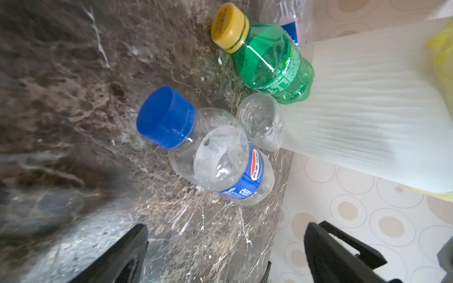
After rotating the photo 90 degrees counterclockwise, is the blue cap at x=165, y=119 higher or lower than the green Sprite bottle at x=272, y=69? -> lower
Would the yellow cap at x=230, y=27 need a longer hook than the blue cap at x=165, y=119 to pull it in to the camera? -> yes
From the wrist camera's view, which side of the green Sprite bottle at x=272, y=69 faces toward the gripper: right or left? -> left
